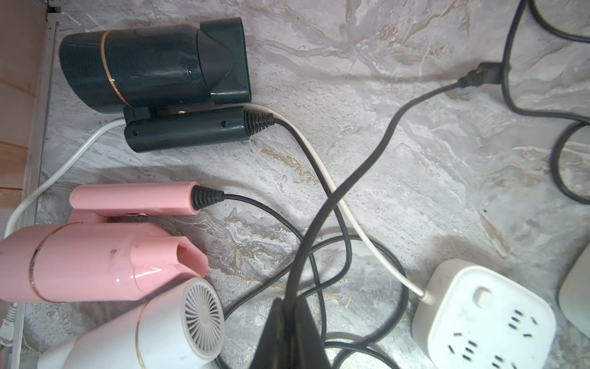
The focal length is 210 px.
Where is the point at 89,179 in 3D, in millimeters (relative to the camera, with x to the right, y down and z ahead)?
(-228, -10, 236)

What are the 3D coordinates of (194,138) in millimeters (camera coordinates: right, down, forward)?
(-95, -47, 207)

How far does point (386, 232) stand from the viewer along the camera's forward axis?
0.719ft

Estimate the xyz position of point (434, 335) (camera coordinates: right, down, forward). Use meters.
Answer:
(0.128, 0.121, 0.182)

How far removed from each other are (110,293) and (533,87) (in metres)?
0.453

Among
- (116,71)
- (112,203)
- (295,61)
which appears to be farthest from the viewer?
(295,61)

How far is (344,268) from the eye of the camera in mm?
215

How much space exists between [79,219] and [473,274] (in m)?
0.376

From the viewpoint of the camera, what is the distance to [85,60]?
17.9 cm

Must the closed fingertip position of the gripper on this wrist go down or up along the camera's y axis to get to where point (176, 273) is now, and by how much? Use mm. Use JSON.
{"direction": "down", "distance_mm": 19}

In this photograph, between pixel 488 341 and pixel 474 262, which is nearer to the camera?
pixel 488 341

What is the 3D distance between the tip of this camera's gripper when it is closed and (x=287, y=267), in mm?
120

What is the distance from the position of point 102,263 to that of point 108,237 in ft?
0.066

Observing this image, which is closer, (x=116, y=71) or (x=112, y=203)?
(x=116, y=71)

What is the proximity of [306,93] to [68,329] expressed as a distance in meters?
0.358

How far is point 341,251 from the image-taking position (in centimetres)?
21.9

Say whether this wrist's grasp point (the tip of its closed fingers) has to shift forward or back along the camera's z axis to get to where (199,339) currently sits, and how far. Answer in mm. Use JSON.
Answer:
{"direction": "forward", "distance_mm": 75}

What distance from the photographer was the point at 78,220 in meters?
0.202

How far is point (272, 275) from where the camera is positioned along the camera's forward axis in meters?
0.220

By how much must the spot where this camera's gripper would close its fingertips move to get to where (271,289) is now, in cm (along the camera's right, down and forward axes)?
(-2.0, 5.0, 12.4)

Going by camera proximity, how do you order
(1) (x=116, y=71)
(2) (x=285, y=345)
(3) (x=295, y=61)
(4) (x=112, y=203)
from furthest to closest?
(3) (x=295, y=61), (4) (x=112, y=203), (1) (x=116, y=71), (2) (x=285, y=345)

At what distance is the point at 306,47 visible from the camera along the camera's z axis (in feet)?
0.775

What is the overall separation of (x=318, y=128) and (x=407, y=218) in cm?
13.2

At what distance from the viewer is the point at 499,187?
0.717ft

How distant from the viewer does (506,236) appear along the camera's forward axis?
215 mm

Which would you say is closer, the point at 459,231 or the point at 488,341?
the point at 488,341

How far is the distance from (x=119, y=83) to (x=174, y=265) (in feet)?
0.517
